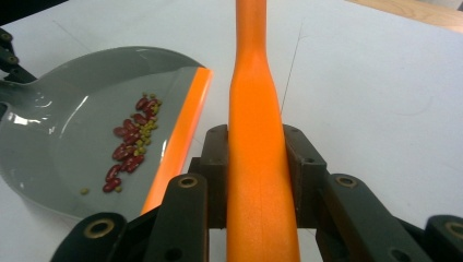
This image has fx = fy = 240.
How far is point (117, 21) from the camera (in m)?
0.338
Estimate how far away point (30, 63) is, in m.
0.291
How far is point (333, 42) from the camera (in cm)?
27.6
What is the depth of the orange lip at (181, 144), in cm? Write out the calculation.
Actual span ≈ 1.9 cm
Opposite edges: (169, 139), (189, 147)
Apparent span = √((189 − 169)² + (147 − 139)²) = 22 px
Depth = focal length × actual span / apparent span = 240 × 1.9 / 22 = 20.7 cm
